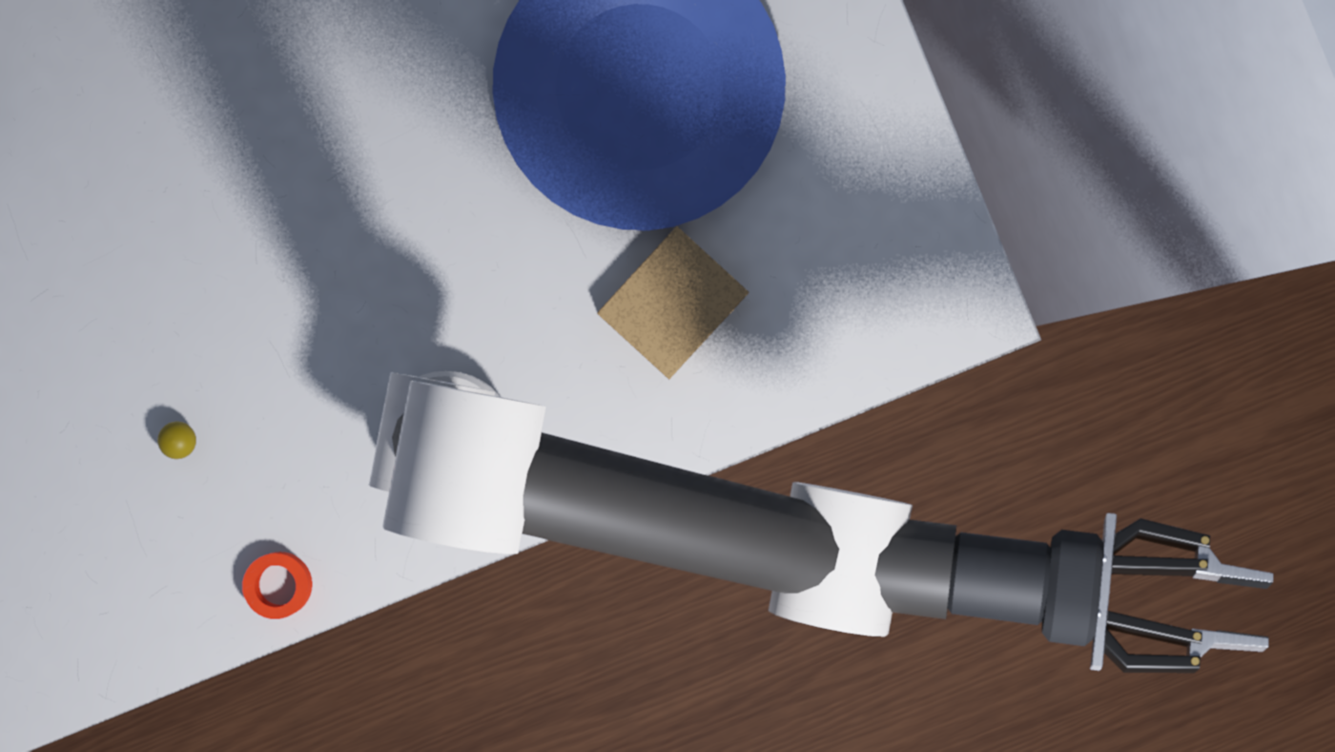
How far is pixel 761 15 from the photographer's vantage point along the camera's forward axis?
148.0cm

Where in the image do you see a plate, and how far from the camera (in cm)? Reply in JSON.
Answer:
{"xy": [639, 104], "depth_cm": 149.2}

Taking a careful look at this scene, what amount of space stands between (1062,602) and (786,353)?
1.302 feet

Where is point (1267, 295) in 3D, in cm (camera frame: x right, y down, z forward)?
(76.5, -10.3, 243.5)

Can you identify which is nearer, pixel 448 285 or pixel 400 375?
pixel 400 375

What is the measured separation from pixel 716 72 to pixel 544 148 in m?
0.147

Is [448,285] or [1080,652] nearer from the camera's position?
[448,285]

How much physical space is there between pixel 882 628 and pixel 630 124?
49.3cm

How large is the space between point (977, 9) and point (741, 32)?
1.390 ft

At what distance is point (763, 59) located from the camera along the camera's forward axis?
4.865 ft

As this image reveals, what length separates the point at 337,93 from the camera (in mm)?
1496

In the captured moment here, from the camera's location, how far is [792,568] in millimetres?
1158

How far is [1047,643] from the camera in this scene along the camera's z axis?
2427 millimetres

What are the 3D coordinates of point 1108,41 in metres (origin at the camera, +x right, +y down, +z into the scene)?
(0.338, -0.256, 1.464)

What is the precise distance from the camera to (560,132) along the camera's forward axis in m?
1.490

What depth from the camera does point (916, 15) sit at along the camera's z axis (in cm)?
210.8

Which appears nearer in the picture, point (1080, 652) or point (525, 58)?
point (525, 58)

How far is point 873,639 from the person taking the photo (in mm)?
2426
